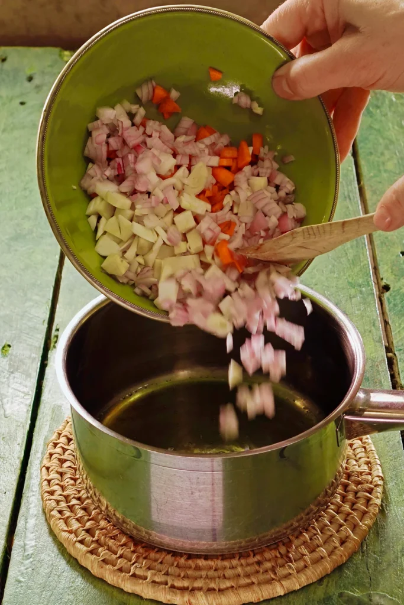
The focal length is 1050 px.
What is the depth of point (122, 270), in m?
0.58
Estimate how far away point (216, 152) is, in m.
0.60
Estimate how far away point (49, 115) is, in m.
0.55
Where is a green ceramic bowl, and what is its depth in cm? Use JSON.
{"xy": [202, 100], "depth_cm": 59.7}
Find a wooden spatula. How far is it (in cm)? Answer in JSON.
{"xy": [310, 240], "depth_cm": 56.2}
